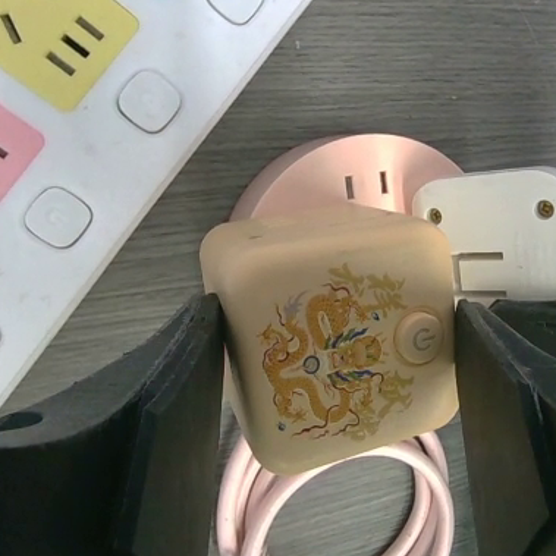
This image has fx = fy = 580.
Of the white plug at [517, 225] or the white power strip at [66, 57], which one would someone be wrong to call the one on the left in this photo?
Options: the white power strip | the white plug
the white plug
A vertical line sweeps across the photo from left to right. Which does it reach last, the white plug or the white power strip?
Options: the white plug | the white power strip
the white plug
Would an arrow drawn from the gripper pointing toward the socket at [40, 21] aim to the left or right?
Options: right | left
left
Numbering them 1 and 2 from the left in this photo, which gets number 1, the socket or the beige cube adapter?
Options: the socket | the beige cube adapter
the socket
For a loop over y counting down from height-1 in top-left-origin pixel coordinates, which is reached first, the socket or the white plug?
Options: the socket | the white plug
the white plug
